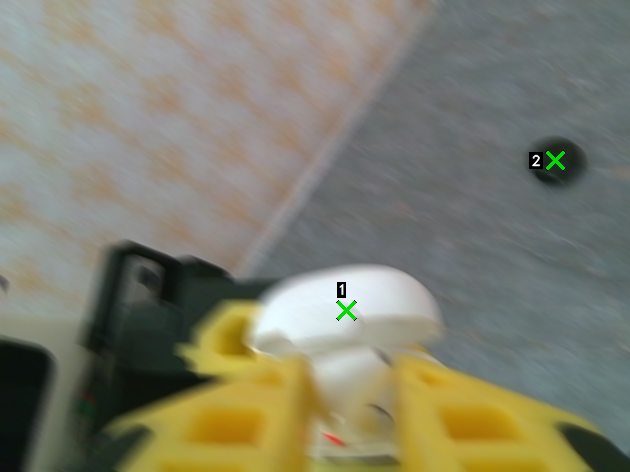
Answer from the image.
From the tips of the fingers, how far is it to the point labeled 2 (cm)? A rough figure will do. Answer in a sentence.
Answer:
The point labeled 2 is 41 cm away.
